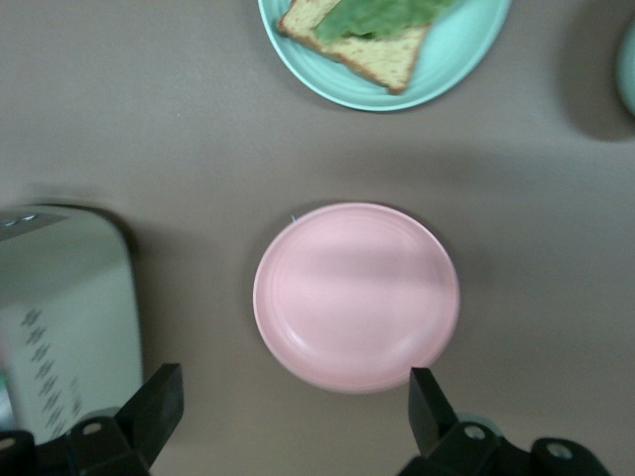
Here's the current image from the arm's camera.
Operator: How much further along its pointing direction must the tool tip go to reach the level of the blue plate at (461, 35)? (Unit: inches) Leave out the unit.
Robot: 6.8
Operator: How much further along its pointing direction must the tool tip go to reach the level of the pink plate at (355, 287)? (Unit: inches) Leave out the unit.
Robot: 9.1
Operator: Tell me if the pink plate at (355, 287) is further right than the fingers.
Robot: yes
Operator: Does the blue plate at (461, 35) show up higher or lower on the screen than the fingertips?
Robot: higher
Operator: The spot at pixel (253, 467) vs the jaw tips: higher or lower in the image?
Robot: lower
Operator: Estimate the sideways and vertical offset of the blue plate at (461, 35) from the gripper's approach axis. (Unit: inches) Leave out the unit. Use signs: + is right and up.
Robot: (5.0, 8.6)
